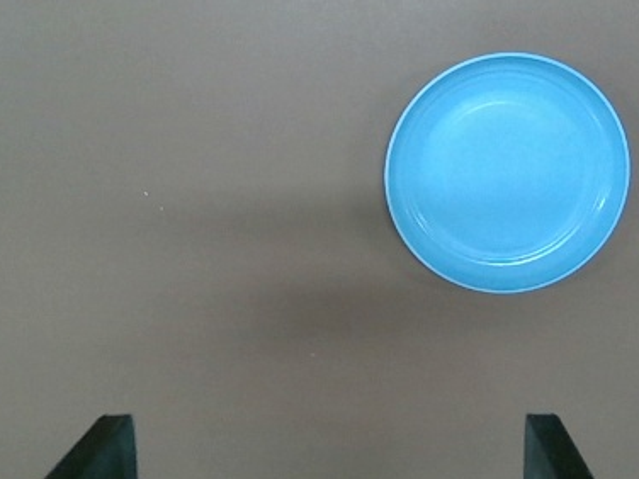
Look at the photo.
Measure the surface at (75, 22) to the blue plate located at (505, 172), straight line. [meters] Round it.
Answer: 0.37 m
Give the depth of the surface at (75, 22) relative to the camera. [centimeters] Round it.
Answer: 54 cm
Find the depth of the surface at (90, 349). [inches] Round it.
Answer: 24 in
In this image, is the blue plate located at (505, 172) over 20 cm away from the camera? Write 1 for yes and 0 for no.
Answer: 1
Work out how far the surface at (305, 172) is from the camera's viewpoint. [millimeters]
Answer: 554 mm
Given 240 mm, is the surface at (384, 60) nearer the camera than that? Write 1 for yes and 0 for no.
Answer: 0
